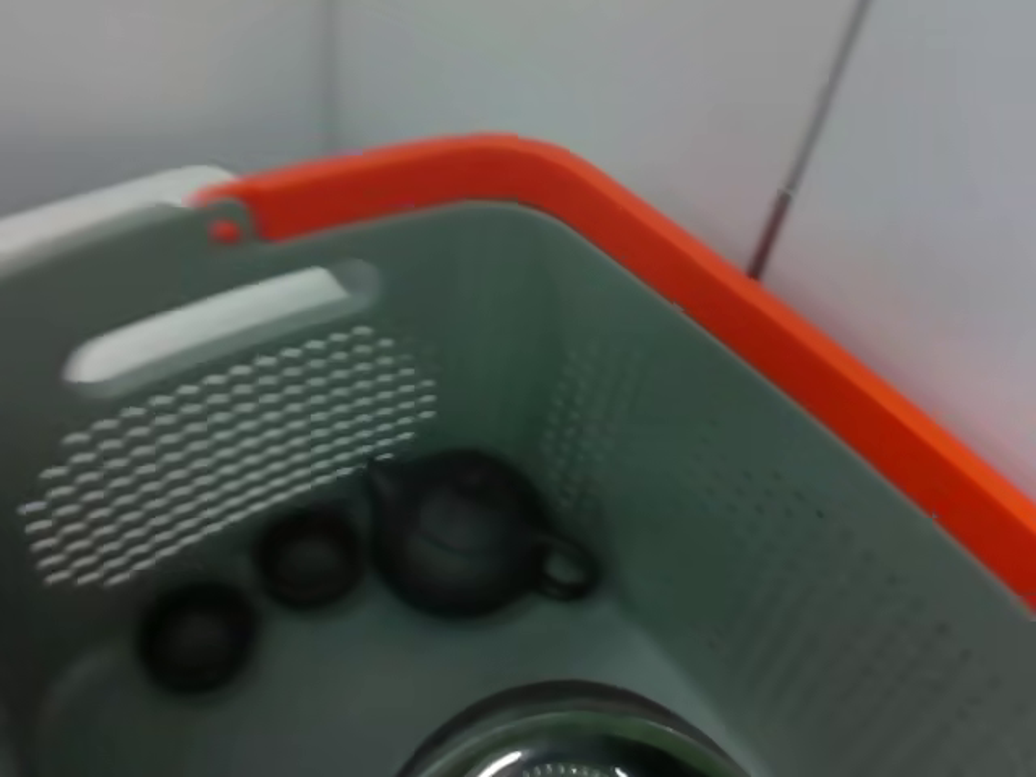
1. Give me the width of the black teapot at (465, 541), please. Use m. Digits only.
0.077
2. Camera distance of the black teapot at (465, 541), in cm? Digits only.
41.0
